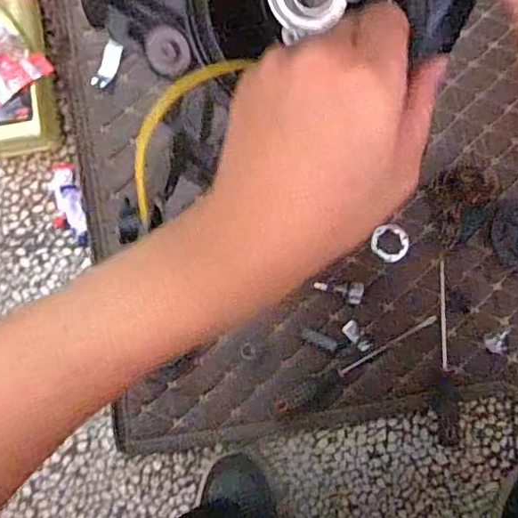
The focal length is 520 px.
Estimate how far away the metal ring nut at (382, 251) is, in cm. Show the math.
Edges: (369, 243), (410, 243)
Actual span ≈ 5.7 cm
Apparent span = 410 − 369 = 41 px
Depth = focal length × actual span / apparent span = 520 × 5.7 / 41 = 72.3 cm
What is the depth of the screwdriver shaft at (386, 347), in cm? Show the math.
Edges: (339, 373), (437, 317)
Actual span ≈ 15.5 cm
Apparent span = √((437 − 339)² + (373 − 317)²) = 113 px
Depth = focal length × actual span / apparent span = 520 × 15.5 / 113 = 71.3 cm
